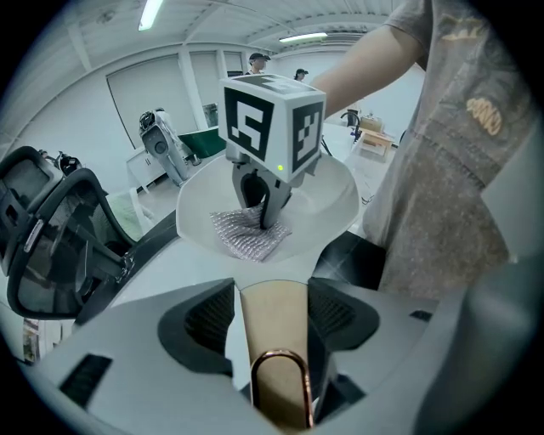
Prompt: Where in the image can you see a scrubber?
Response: (246,236)

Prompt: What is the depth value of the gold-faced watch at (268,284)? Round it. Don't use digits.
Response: not in frame

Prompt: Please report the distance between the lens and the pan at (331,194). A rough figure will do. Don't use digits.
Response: two hundred thirty-five millimetres

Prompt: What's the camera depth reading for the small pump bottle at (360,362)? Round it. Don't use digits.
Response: no small pump bottle in this image

